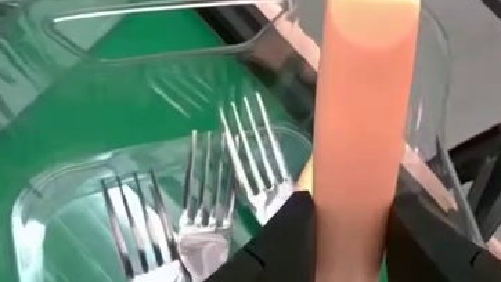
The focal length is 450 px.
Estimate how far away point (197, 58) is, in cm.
24.5
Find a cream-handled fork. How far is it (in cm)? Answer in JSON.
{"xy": [363, 122], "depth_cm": 10.1}
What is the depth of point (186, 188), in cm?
21.0
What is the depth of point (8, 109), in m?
0.20
